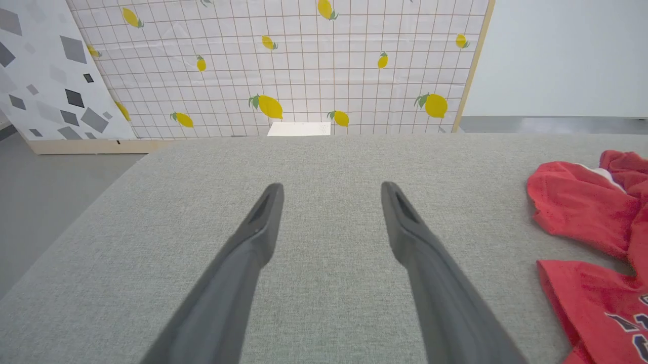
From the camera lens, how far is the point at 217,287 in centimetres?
6.0

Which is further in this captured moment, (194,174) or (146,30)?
(146,30)

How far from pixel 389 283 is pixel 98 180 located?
1180 millimetres

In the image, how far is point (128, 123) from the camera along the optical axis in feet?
3.11

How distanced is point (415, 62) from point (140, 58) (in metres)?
0.89

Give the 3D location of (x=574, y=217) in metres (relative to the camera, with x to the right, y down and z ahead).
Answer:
(0.235, 0.043, 0.221)

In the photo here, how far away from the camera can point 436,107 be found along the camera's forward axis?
2.842 feet

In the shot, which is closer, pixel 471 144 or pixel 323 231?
pixel 323 231

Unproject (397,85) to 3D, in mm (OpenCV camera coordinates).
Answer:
(249, -291, 824)

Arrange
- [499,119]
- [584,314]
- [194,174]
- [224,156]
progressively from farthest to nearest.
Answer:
[499,119], [224,156], [194,174], [584,314]

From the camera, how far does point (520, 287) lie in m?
0.19

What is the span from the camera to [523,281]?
0.629ft

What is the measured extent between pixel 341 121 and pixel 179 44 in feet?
1.91

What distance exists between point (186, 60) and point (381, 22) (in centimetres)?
62.5

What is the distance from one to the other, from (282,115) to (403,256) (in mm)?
872

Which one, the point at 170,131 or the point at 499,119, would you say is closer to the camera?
the point at 170,131

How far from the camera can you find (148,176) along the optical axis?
34.5cm

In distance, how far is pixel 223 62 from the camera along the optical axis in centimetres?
79.7

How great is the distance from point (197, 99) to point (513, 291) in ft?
3.21

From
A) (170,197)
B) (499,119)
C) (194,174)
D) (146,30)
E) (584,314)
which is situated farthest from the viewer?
(499,119)

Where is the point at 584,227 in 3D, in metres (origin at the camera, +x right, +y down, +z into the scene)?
(0.234, 0.050, 0.209)

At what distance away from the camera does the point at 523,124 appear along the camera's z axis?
1.08m

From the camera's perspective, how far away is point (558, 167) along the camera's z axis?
0.28 metres
